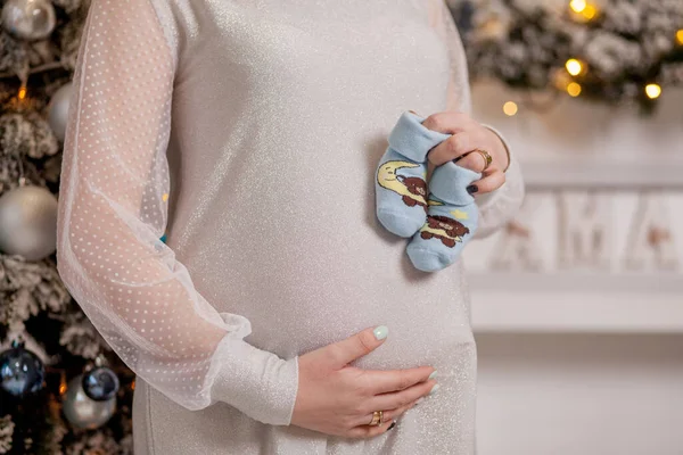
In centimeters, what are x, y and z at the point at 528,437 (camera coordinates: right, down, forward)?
(57, 64, 259)

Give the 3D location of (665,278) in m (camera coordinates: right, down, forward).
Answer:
(0.91, 0.14, 2.41)

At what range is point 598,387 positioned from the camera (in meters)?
2.56

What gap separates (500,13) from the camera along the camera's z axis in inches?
94.1

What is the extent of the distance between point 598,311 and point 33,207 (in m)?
1.59

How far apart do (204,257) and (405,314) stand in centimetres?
25

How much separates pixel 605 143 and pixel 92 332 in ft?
5.38

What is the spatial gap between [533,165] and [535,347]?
0.55 m

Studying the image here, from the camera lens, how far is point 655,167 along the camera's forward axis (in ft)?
8.09

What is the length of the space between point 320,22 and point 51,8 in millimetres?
646

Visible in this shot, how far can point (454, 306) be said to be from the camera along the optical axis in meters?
1.06

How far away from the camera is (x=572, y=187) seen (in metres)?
2.50

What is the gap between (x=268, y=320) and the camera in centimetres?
99

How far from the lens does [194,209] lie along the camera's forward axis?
1009 mm

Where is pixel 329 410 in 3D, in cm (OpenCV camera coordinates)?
(-1, 20, 95)

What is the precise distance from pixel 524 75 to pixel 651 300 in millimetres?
720

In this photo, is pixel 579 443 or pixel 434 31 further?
pixel 579 443

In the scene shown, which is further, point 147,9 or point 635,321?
point 635,321

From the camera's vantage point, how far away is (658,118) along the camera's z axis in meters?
2.50

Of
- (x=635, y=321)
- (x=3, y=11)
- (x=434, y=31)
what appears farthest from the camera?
(x=635, y=321)

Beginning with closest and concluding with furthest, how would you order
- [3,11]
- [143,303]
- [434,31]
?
[143,303]
[434,31]
[3,11]

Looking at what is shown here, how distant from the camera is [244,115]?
981mm

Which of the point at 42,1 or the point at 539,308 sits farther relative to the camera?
the point at 539,308
